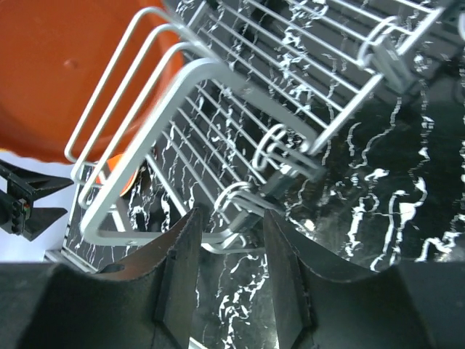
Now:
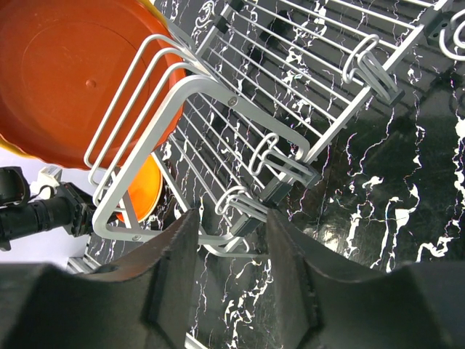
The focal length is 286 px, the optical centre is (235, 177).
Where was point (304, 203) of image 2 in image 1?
[304, 195]
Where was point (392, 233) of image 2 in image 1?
[396, 227]
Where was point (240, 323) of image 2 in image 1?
[235, 318]
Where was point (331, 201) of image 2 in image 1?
[332, 193]
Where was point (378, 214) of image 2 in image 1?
[382, 207]
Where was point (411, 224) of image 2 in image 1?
[417, 218]
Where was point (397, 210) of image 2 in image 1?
[401, 204]
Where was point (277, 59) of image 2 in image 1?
[272, 41]
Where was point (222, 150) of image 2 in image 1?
[213, 138]
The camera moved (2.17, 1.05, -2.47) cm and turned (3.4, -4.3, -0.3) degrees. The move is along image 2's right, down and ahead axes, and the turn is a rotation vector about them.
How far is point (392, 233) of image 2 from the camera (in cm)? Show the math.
Same point in image 1: (396, 227)
Lens distortion: small
Corrected for the turn = (396, 227) rotated by (-3.4, 4.3, 0.3) degrees = (428, 248)
Parallax in x = 428 - 392 = 36 px
Pixels from centre = 428 - 235 = 193 px
Depth = (focal length * move right - pixels from centre * move ahead) / parallax = (286 * 2.17 - 193 * (-2.47)) / 36 = (620.62 - (-476.71)) / 36 = 1097.33 / 36 = 30.5 cm
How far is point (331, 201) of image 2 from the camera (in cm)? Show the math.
Same point in image 1: (332, 193)
Lens distortion: small
Corrected for the turn = (332, 193) rotated by (-3.4, 4.3, 0.3) degrees = (357, 211)
Parallax in x = 357 - 331 = 26 px
Pixels from centre = 357 - 235 = 122 px
Depth = (focal length * move right - pixels from centre * move ahead) / parallax = (286 * 2.17 - 122 * (-2.47)) / 26 = (620.62 - (-301.34)) / 26 = 921.96 / 26 = 35.5 cm
